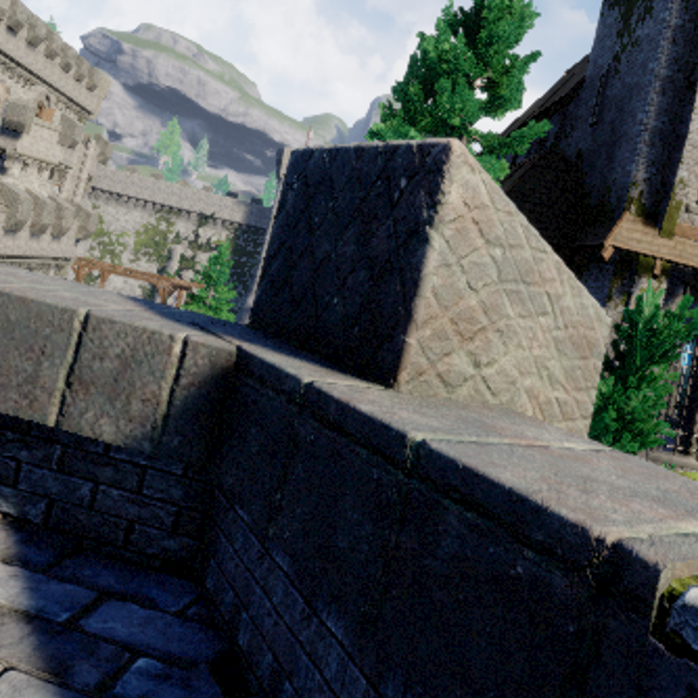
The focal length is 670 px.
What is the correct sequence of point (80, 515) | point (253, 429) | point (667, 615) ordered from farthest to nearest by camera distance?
point (80, 515) → point (253, 429) → point (667, 615)

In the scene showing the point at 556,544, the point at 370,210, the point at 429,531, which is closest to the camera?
the point at 556,544

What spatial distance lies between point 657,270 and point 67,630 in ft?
58.2

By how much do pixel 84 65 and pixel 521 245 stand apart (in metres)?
61.2

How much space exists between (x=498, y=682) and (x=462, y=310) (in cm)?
139

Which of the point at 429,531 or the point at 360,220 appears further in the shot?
the point at 360,220

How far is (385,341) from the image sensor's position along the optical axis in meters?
2.60

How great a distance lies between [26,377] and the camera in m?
3.01

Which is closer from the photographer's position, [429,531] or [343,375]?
[429,531]

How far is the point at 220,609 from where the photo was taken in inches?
113

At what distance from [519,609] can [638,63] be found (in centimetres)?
2117

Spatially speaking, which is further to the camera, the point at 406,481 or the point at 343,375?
the point at 343,375

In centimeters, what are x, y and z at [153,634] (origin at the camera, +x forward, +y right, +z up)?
(270, -69, -100)

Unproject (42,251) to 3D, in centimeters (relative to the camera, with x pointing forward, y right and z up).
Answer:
(3998, -1732, 588)

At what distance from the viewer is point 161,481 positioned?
319 centimetres

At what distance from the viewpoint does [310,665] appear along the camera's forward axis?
2218 mm

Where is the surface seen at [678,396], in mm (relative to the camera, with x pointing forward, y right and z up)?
(29023, 14722, -2008)

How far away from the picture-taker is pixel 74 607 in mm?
2776

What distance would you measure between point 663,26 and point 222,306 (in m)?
48.3

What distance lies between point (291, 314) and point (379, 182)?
2.64 feet

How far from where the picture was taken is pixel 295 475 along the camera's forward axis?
7.57ft

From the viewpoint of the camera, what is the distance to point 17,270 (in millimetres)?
3869

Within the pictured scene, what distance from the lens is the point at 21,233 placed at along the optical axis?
36586 millimetres
